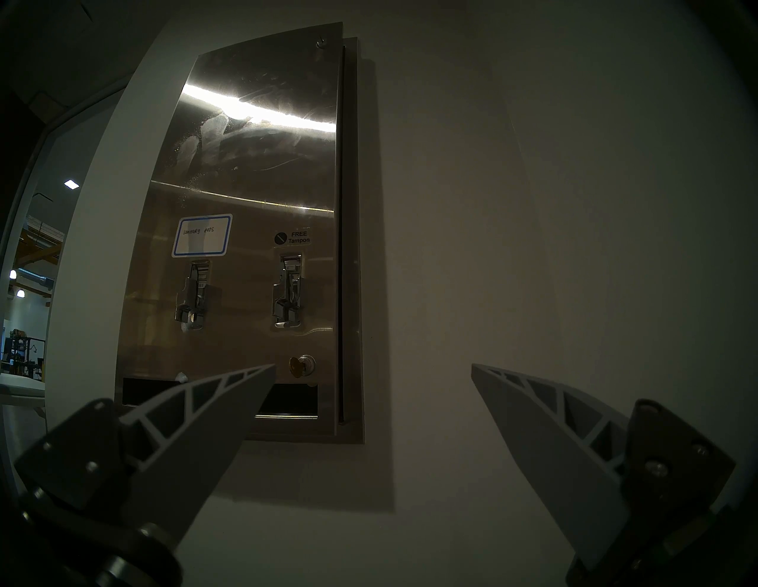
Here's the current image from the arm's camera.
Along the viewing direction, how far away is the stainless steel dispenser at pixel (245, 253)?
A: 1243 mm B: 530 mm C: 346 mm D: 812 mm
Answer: C
